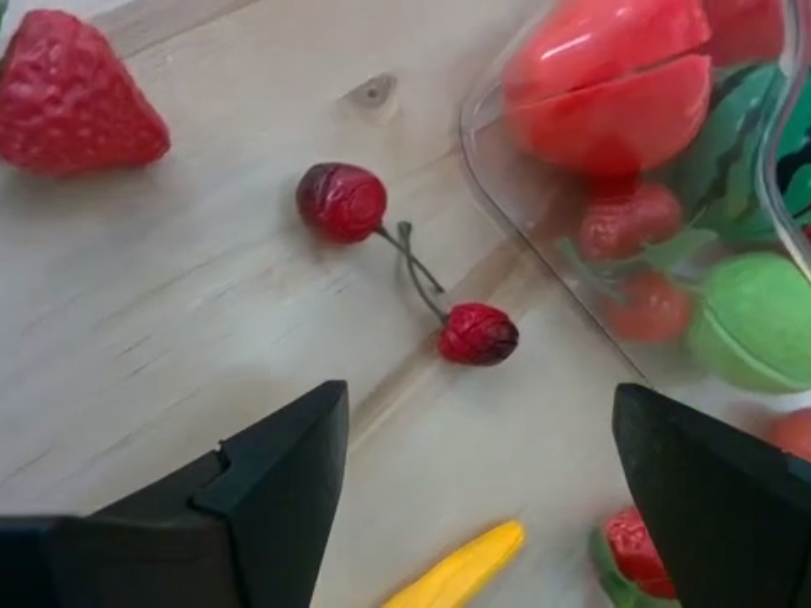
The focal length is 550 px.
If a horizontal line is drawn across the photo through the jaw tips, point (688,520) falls below it.
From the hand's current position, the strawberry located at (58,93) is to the left.
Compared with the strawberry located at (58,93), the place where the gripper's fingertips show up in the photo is lower.
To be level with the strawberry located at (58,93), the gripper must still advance 13 mm.
